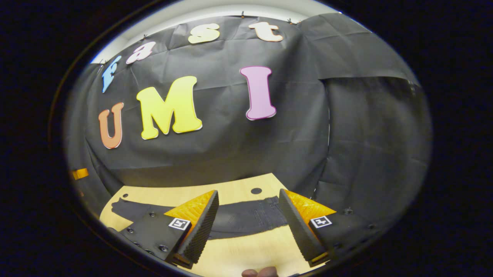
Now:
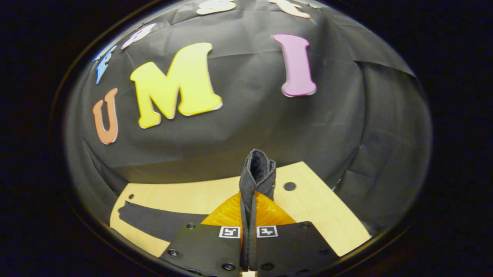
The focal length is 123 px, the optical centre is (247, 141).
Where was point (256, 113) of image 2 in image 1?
[226, 132]
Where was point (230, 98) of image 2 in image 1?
[208, 122]
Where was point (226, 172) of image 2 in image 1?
[206, 179]
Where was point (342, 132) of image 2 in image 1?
[308, 146]
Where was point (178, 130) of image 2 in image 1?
[170, 143]
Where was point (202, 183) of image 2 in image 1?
[186, 188]
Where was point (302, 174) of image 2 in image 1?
[269, 182]
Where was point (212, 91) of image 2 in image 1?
[195, 116]
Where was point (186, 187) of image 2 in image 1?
[173, 190]
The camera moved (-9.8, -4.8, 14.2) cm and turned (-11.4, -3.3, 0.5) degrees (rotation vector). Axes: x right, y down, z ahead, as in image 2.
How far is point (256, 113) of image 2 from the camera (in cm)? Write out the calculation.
In image 1: (226, 132)
Lens distortion: too large to triangulate
Depth by eye ≈ 43.1 cm
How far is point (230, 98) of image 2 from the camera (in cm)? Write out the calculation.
In image 1: (208, 122)
Lens distortion: too large to triangulate
Depth by eye ≈ 39.4 cm
